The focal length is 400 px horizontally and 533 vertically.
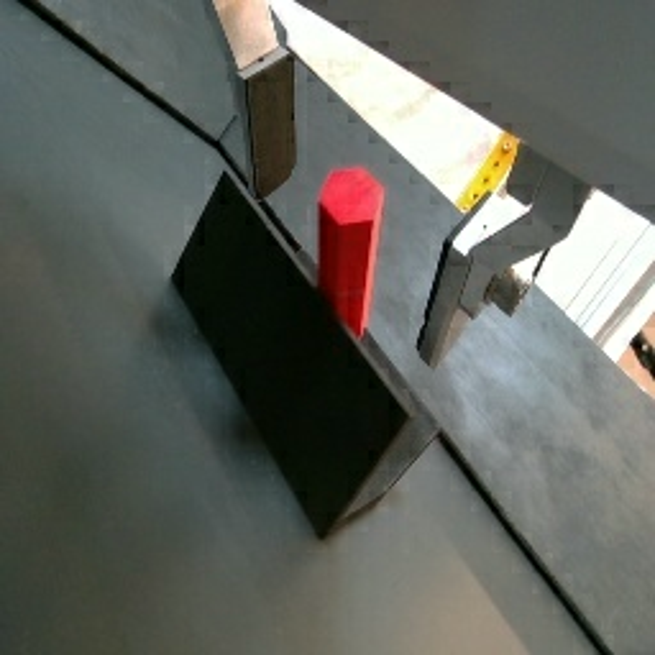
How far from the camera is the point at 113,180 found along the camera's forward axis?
0.22 meters

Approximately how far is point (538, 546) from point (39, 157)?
0.38 metres

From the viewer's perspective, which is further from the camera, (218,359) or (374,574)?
(218,359)

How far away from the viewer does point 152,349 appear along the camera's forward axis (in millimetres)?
149

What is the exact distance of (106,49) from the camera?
375 millimetres

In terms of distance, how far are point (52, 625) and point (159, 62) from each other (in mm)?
454

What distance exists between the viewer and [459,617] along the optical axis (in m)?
0.18

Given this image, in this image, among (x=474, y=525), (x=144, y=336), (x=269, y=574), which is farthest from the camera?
(x=474, y=525)

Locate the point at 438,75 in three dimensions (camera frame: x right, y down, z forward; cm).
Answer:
(2.1, -3.4, 7.2)

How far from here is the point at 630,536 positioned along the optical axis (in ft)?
1.06

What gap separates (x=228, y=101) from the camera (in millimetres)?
521

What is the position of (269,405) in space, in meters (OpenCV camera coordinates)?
(-0.020, 0.023, 0.162)

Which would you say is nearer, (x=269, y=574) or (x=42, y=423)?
(x=42, y=423)

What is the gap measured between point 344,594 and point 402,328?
28.4cm

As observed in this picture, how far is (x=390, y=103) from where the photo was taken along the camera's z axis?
637mm

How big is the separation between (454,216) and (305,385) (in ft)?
1.28

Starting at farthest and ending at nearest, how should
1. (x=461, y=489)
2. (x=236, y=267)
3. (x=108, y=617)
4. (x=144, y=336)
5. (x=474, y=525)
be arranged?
(x=461, y=489), (x=474, y=525), (x=236, y=267), (x=144, y=336), (x=108, y=617)

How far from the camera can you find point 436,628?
0.16m

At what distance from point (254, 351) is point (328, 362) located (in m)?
0.04

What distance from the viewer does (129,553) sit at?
92 millimetres

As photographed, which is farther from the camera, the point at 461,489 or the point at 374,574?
the point at 461,489

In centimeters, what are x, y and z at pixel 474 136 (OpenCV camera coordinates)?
(24.1, -22.6, 61.9)

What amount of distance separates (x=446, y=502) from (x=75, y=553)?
23.3 centimetres
